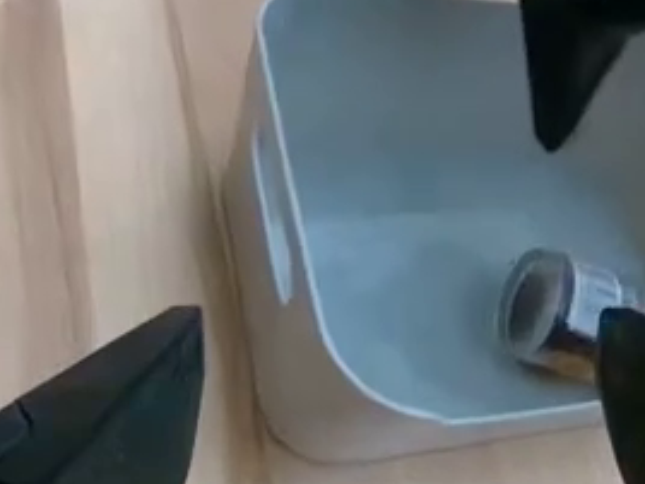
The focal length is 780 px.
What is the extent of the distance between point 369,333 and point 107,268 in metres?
0.094

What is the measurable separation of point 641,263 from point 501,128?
83 millimetres

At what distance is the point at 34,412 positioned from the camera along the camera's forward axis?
7.4 centimetres

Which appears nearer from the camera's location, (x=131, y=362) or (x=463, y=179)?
(x=131, y=362)

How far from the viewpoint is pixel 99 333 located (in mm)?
251

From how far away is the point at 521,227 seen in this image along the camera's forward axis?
32.9 centimetres

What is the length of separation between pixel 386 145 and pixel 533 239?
0.074 meters

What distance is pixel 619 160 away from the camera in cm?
32.7

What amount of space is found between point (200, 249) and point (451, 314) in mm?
97

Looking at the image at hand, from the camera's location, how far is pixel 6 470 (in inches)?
2.49

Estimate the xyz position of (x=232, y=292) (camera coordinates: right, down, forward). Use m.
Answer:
(-0.031, 0.017, 0.272)

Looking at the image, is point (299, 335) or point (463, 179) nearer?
point (299, 335)

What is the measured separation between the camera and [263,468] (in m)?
0.248

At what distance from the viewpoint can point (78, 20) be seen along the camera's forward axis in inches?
12.06

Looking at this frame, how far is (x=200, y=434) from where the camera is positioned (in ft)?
0.807

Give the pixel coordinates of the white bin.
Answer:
(273, 246)

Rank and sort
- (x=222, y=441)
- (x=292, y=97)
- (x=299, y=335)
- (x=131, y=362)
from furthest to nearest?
(x=292, y=97)
(x=222, y=441)
(x=299, y=335)
(x=131, y=362)

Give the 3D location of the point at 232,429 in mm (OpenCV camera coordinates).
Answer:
(-28, 59, 250)
